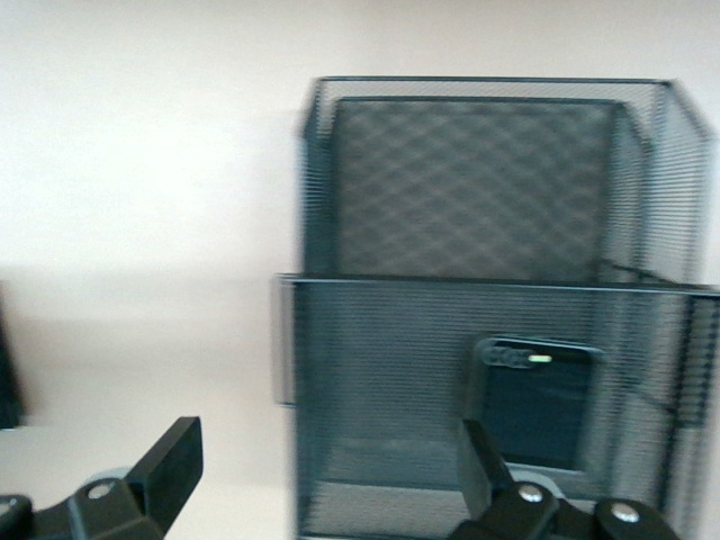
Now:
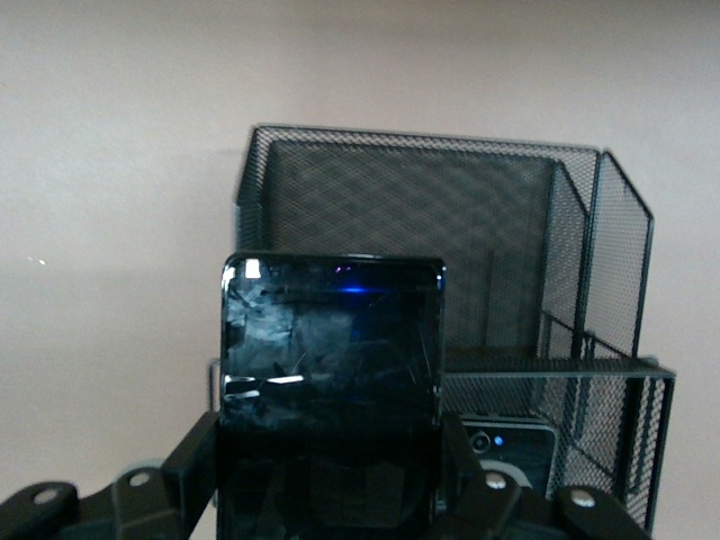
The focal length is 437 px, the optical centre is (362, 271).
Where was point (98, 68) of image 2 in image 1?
[193, 44]
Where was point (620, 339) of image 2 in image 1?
[678, 269]
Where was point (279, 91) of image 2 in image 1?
[343, 52]
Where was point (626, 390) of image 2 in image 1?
[682, 320]
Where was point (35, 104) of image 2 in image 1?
[145, 79]
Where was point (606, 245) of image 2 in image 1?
[667, 177]
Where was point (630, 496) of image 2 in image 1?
[683, 430]
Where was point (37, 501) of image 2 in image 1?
on the gripper
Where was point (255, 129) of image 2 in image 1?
[318, 79]
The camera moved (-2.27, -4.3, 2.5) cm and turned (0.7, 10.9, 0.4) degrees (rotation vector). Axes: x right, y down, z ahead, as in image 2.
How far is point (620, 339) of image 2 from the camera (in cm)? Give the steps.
In image 1: (678, 269)
Lens distortion: small
Without the rotation = (678, 269) rotated by (-0.7, -10.9, -0.4) degrees = (566, 273)
Disparity in y = 273 − 339 = -66 px
Pixels from centre = 273 − 271 = 2 px
Depth = (focal length × move down − pixels from centre × move ahead) / disparity = (437 × (-4.3) − 2 × 2.5) / (-66) = (-1879.1 − 5) / (-66) = -1884.1 / (-66) = 28.5 cm
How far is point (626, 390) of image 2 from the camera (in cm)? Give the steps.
In image 1: (682, 320)
Lens distortion: small
Without the rotation = (682, 320) rotated by (-0.7, -10.9, -0.4) degrees = (569, 318)
Disparity in y = 318 − 390 = -72 px
Pixels from centre = 318 − 271 = 47 px
Depth = (focal length × move down − pixels from centre × move ahead) / disparity = (437 × (-4.3) − 47 × 2.5) / (-72) = (-1879.1 − 117.5) / (-72) = -1996.6 / (-72) = 27.7 cm
